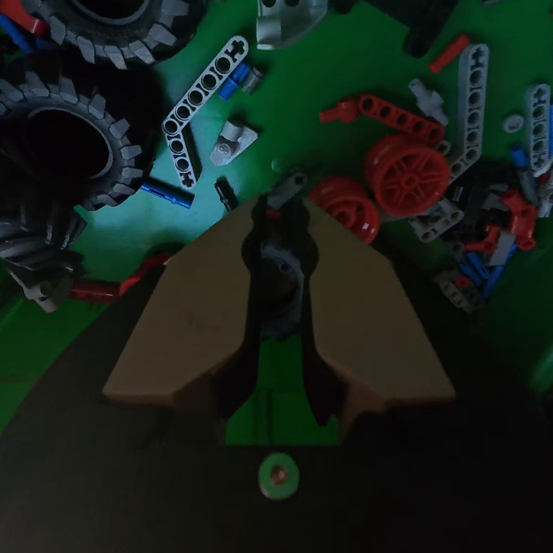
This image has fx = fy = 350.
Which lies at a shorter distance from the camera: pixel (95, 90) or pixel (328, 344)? pixel (328, 344)
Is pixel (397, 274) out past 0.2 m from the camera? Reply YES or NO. NO
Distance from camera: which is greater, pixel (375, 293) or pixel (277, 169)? pixel (277, 169)
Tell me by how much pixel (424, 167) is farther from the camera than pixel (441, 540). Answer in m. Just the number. 0.091
